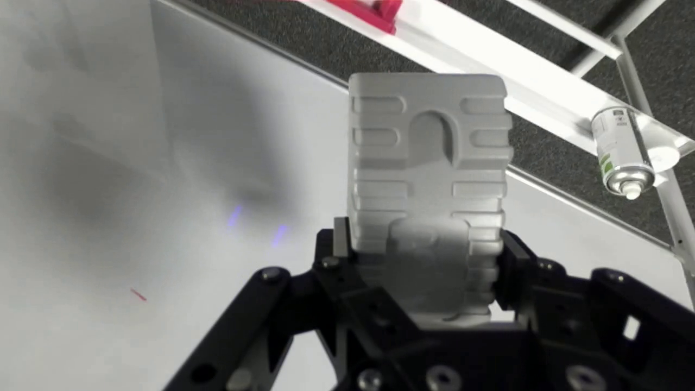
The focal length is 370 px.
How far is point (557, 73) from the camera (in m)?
0.641
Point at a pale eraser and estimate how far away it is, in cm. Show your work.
Location: (429, 178)
Endpoints: (428, 320), (431, 73)
Span in pixels = √((431 - 428)² + (320 - 73)²) = 247 px
Physical span ≈ 9.4 cm
Depth = focal length · physical span / span in pixels = 370 · 9.4 / 247 = 14.1 cm
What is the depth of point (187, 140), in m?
0.420
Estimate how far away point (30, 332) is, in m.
0.289
